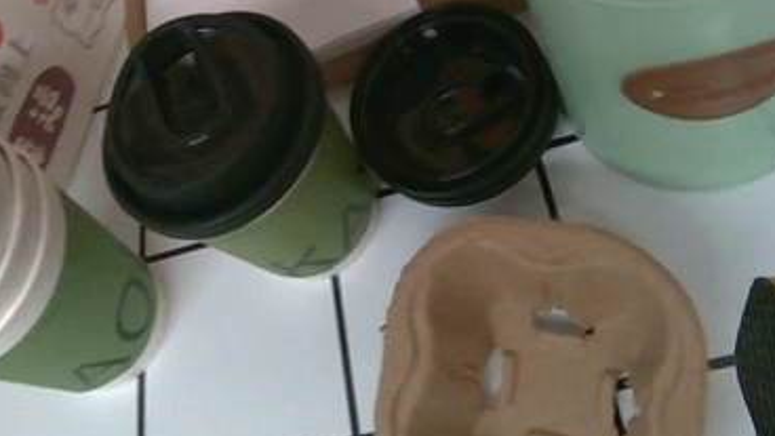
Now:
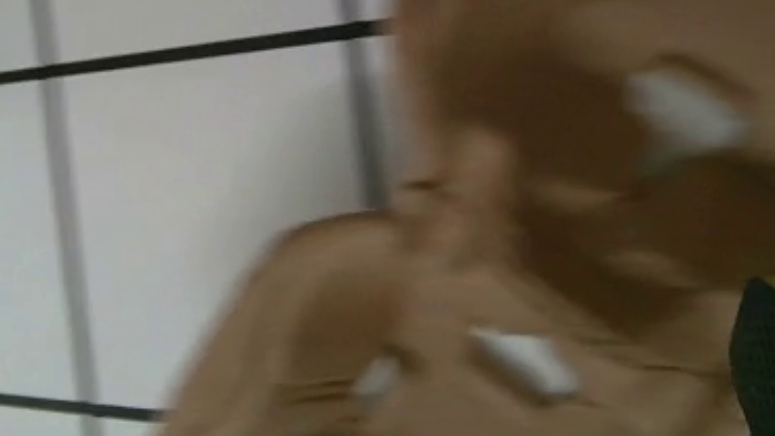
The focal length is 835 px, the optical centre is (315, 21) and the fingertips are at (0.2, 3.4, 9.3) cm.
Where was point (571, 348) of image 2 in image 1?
out of view
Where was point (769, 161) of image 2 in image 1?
out of view
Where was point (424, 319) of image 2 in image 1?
out of view
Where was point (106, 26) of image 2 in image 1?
out of view
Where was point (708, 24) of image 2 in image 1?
[549, 407]
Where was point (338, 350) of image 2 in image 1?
out of view
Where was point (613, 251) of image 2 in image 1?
out of view
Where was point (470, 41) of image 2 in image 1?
[420, 435]
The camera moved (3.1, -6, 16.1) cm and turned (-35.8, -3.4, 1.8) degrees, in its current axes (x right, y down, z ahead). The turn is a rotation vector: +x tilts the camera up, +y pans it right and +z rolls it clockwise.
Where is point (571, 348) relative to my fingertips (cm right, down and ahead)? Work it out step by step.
Match in image 1: out of view, so can't triangulate
Depth ≈ 14.4 cm
Right of the camera = (x - centre x) * depth / focal length = (571 - 315) * 14.4 / 835 = 4.4 cm
Down from the camera = (y - centre y) * depth / focal length = (348 - 21) * 14.4 / 835 = 5.6 cm
From the fingertips = (right, down, depth) - fingertips = (4.4, 5.6, 14.4) - (0.2, 3.4, 9.3) = (4.2, 2.2, 5.1) cm
Is that point where the fingertips would close? no
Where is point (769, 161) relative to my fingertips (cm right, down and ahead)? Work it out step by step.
Match in image 1: out of view, so can't triangulate
Depth ≈ 15.2 cm
Right of the camera = (x - centre x) * depth / focal length = (769 - 315) * 15.2 / 835 = 8.3 cm
Down from the camera = (y - centre y) * depth / focal length = (161 - 21) * 15.2 / 835 = 2.5 cm
From the fingertips = (right, down, depth) - fingertips = (8.3, 2.5, 15.2) - (0.2, 3.4, 9.3) = (8.1, -0.9, 5.9) cm
Is that point where the fingertips would close? no
